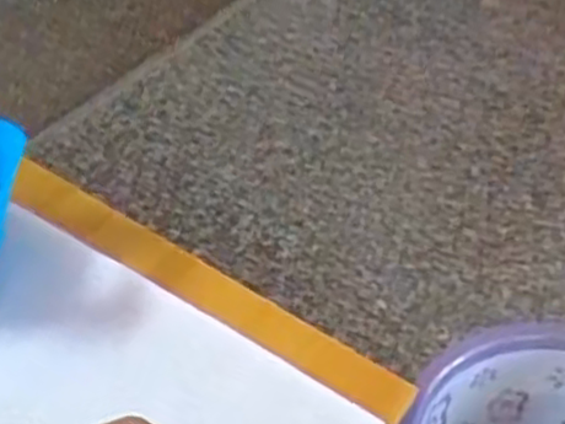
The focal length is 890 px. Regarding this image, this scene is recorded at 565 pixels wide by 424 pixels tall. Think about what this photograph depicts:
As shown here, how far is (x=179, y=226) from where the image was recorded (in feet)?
4.222

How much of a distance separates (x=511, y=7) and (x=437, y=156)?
24.06 inches

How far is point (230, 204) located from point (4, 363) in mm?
852

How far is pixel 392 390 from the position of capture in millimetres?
506

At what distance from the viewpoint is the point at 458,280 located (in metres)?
1.255

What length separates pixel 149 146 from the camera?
1.381 metres

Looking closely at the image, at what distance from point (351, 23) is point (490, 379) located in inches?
36.36

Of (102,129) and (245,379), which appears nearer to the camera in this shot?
(245,379)

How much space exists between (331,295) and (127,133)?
0.423 metres

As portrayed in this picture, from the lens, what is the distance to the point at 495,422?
816 millimetres

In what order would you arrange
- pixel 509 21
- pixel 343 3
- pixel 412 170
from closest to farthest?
pixel 412 170 < pixel 343 3 < pixel 509 21

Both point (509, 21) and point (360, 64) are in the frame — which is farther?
point (509, 21)

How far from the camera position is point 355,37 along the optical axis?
1.606m

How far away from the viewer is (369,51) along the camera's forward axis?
59.75 inches

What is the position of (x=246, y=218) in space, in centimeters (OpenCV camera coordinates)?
(-5.3, 0.9, 129.4)

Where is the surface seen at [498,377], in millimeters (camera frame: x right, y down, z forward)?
(192, 149, 813)

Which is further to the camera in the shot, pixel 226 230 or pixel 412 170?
pixel 412 170

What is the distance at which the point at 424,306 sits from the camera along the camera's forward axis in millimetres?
1219

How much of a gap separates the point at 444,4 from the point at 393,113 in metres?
0.548

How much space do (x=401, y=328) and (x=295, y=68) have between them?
50.0 centimetres

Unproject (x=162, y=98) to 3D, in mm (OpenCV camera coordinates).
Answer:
(-199, -187, 1479)

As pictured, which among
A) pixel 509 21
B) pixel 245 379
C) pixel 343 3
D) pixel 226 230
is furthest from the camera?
pixel 509 21

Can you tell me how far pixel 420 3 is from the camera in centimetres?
200.8
